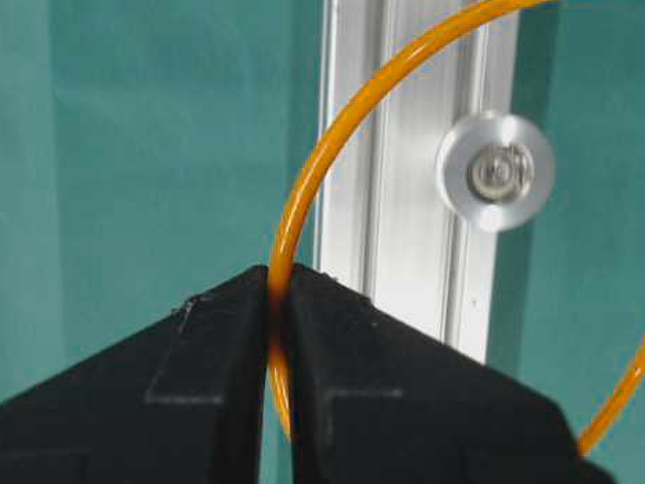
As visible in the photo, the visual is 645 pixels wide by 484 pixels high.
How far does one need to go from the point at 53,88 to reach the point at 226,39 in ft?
0.20

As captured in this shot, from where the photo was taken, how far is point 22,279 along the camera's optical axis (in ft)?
1.08

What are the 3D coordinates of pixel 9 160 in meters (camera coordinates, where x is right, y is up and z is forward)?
(-0.111, 0.029, 0.314)

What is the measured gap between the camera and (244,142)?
0.32 metres

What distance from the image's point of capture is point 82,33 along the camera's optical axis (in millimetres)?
303

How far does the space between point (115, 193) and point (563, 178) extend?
165mm

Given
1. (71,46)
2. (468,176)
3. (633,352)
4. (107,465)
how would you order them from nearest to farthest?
(107,465)
(468,176)
(71,46)
(633,352)

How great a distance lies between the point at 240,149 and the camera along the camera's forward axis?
32.2 cm

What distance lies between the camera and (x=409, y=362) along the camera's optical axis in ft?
0.32

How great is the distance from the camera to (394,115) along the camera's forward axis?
0.30 metres

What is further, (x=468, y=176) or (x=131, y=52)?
(x=131, y=52)

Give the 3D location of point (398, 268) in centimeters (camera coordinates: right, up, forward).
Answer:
(2.6, -0.9, 31.4)

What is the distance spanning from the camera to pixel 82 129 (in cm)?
31.4

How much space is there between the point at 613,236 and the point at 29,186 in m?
0.22

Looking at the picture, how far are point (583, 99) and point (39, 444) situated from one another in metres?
0.29

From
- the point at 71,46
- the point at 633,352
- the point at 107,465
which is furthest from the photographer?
the point at 633,352

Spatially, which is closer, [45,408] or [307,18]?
[45,408]

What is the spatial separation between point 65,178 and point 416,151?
0.12 metres

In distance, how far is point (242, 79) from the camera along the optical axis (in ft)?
1.03

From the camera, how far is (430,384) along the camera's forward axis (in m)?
0.09

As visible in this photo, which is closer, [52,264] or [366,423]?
[366,423]

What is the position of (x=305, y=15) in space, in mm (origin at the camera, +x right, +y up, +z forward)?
(-6, 78, 310)

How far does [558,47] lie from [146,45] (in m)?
0.14
